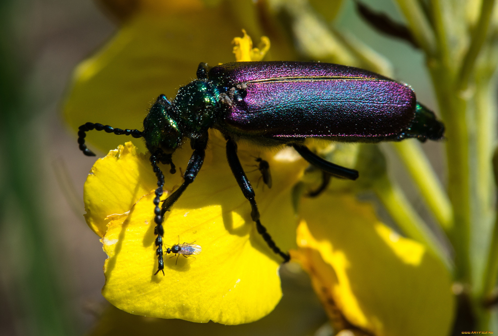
[request] Roughly how long would you say the iridescent beetle is?
[reply] 19 millimetres.
[request] What is the distance between the camera and the small winged fly @ (184,249)?
[reply] 40 millimetres.
[request] distance the small winged fly @ (184,249) and the iridescent beetle @ (274,118)
[reply] 10 millimetres.
